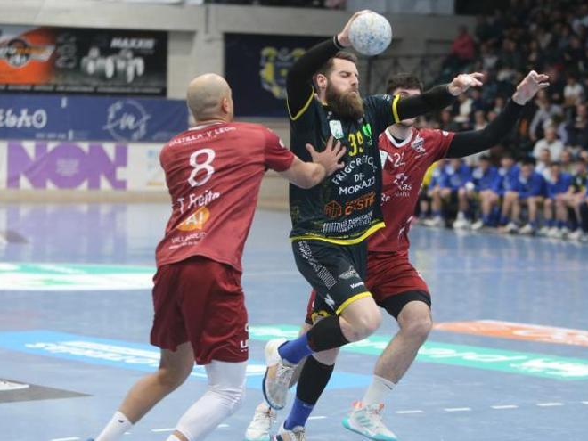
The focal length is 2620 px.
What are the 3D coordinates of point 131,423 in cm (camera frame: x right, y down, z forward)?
(-74, 93, 1195)

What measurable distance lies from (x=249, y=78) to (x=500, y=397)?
54.5 meters

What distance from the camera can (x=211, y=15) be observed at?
69322mm

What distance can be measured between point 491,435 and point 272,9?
56271 millimetres

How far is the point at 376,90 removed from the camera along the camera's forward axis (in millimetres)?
71616

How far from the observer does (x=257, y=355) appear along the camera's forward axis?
2039 centimetres

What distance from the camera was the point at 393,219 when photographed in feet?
50.8

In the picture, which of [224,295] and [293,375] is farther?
[293,375]

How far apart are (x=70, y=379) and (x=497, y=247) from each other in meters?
25.9

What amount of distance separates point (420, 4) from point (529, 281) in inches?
1635

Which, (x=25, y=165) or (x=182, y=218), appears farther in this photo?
(x=25, y=165)

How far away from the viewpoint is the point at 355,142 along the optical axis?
14124mm

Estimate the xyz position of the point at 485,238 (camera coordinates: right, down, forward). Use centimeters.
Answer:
(348, 32, 4745)

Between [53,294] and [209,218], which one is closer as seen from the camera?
[209,218]

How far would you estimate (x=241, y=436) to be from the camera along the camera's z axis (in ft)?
47.7

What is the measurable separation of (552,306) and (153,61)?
140ft

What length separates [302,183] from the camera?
12703mm

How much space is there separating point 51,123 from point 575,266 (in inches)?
1224

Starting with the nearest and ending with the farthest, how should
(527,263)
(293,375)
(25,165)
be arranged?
(293,375) < (527,263) < (25,165)

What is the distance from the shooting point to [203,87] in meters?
12.0

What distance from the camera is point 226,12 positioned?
69633 millimetres

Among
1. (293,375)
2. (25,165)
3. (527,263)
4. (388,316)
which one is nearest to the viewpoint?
(293,375)

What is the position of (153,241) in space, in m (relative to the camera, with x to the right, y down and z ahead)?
(-2.24, 0.34, 41.79)
